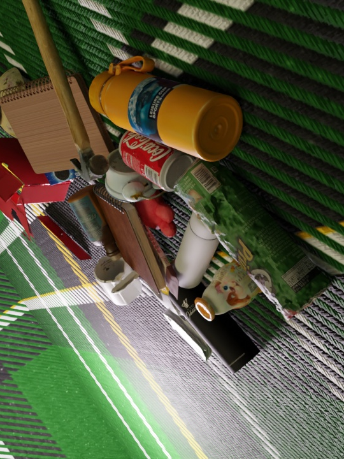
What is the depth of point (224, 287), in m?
0.774
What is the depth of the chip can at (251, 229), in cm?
72.6
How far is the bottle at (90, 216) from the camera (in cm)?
117.4
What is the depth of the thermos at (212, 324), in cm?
100.1
